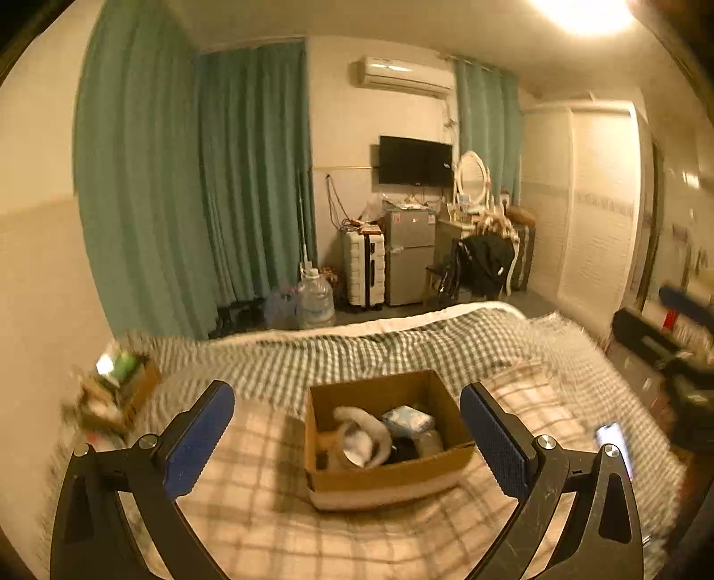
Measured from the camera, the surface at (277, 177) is 2.122 metres away.
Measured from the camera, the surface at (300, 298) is 1.872 metres away.
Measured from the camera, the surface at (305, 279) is 1.879 metres away.
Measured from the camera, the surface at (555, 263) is 2.126 metres away.
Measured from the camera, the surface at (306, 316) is 1.912 metres away.
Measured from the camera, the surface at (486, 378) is 0.477 metres away.
